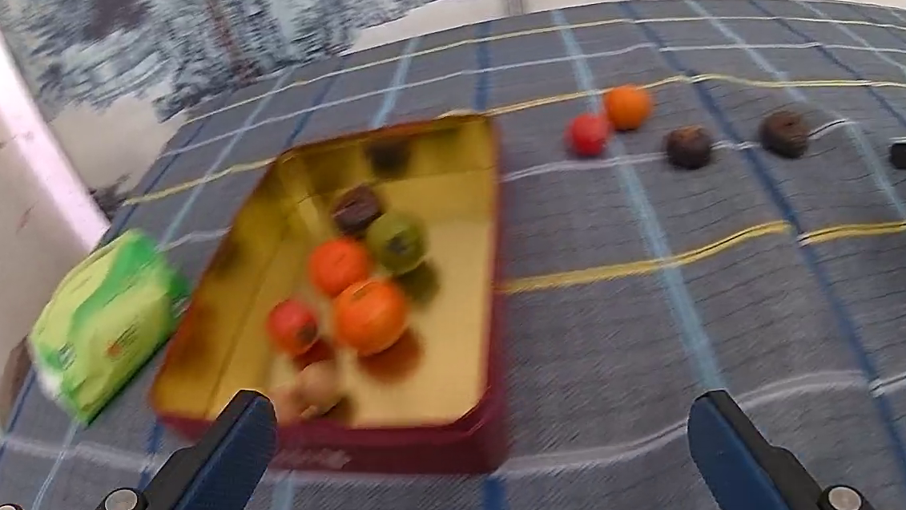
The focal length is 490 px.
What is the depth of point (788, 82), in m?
0.41
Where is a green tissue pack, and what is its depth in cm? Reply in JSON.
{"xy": [114, 309], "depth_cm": 26.6}
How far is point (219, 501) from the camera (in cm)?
7.5
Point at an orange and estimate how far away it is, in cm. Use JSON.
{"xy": [372, 313], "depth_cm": 24.6}
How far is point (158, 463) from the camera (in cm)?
22.6
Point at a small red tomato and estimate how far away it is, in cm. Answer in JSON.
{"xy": [291, 324], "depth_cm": 25.7}
